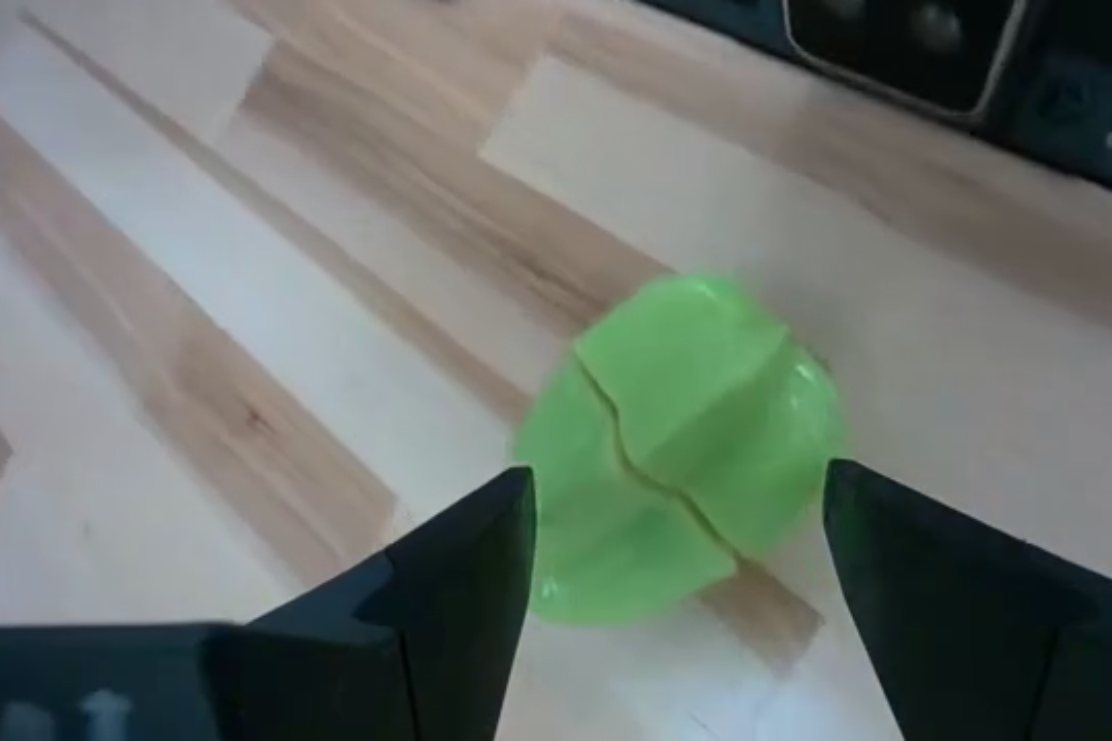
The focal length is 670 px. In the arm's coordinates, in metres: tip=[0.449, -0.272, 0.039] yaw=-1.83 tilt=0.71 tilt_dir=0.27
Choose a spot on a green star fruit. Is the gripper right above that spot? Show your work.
Green star fruit: at (674, 447)
Spot straight below the gripper: (677, 494)
Gap right in the picture ~ 0.001 m
Gap up in the picture ~ 0.008 m
Picture right, in the arm's axes = (cos(yaw), sin(yaw)) = (cos(-1.83), sin(-1.83)) = (-0.256, -0.967)
Picture up, in the arm's axes = (-sin(yaw), cos(yaw)) = (0.967, -0.256)
Move = gap right * picture right + gap up * picture up = 0.001 * (-0.256, -0.967) + 0.008 * (0.967, -0.256) = (0.007, -0.003) m
New position = tip + move = (0.449, -0.272) + (0.007, -0.003) = (0.456, -0.275) m
Length of the move = sqrt(0.007**2 + (-0.003)**2) = 0.008 m
Lined up (within 0.02 m)? 0.008 < 0.02, so yes
